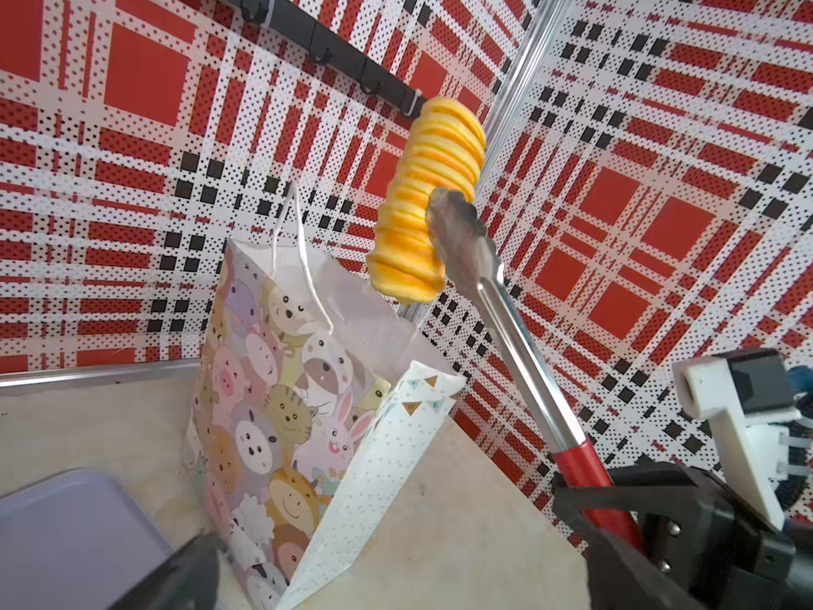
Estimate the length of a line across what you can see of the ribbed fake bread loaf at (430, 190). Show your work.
Real span ≈ 13.8 cm
Opposite edges: (395, 297), (460, 104)
Span in pixels = √((460 − 395)² + (297 − 104)²) = 204 px
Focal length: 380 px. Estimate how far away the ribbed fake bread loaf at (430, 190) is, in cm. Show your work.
Depth = focal length × real span / span in pixels = 380 × 13.8 / 204 = 25.7 cm
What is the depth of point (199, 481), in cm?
41.6
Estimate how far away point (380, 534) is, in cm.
49.0
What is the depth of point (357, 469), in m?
0.298
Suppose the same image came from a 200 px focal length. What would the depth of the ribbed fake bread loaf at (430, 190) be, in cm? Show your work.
Depth = focal length × real span / span in pixels = 200 × 13.8 / 204 = 13.5 cm
